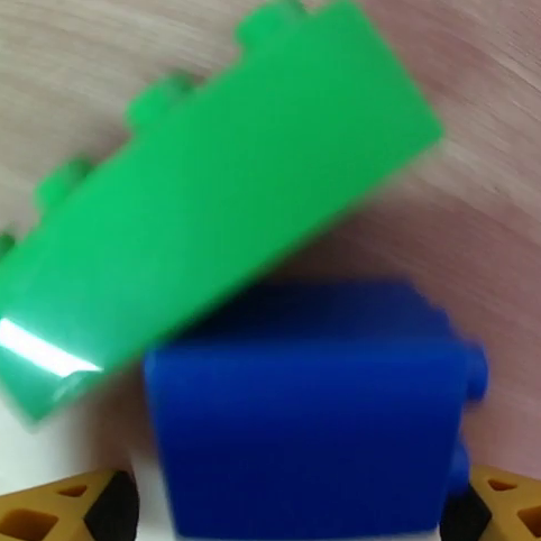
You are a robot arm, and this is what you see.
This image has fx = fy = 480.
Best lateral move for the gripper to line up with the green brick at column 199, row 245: left.
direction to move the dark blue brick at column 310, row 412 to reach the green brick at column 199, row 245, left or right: left
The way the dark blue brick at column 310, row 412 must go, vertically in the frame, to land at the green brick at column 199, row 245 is up.
